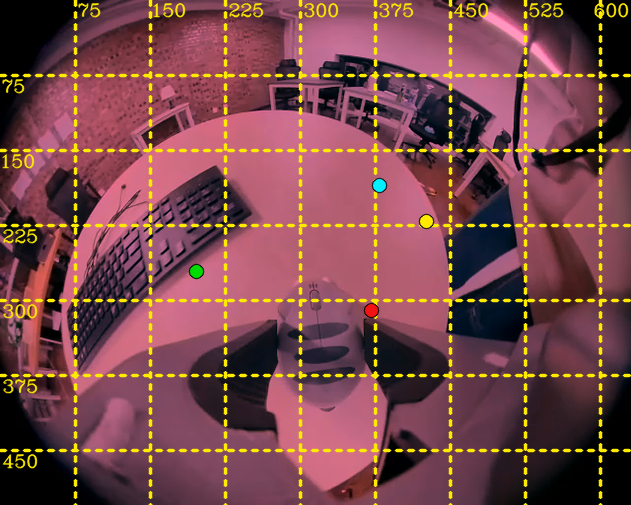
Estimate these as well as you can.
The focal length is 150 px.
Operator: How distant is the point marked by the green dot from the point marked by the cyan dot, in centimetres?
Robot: They're about 31 centimeters apart.
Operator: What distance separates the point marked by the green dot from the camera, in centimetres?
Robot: Roughly 15 centimeters from the viewpoint.
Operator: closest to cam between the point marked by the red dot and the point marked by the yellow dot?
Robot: It looks like the point marked by the red dot is nearer.
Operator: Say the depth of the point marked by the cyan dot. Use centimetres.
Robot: I'd say 24 centimeters.
